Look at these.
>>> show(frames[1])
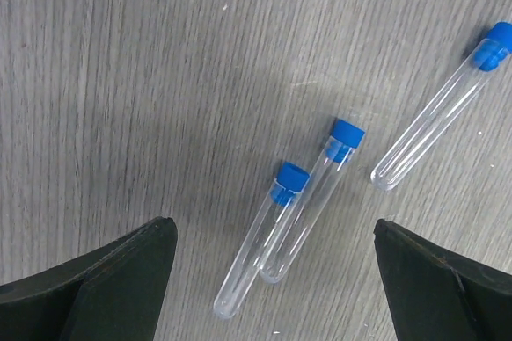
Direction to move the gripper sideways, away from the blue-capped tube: left.
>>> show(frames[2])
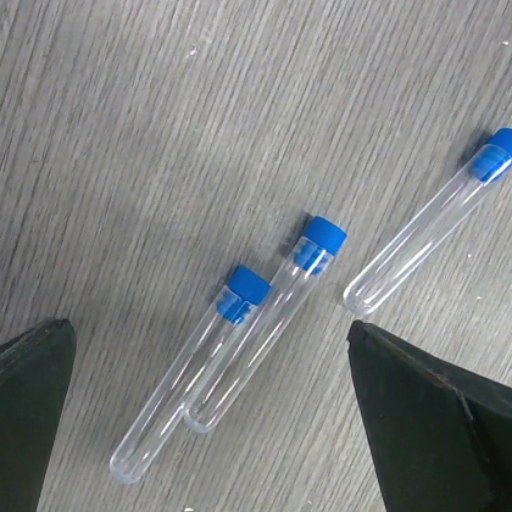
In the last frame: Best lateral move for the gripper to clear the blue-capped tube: left.
